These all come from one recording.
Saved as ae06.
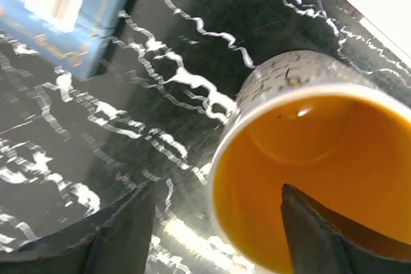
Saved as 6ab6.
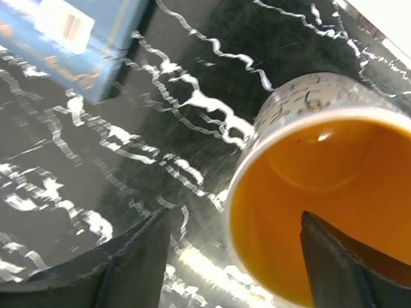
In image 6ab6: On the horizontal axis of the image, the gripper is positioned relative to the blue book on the right.
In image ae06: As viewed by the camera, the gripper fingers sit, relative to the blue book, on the right.
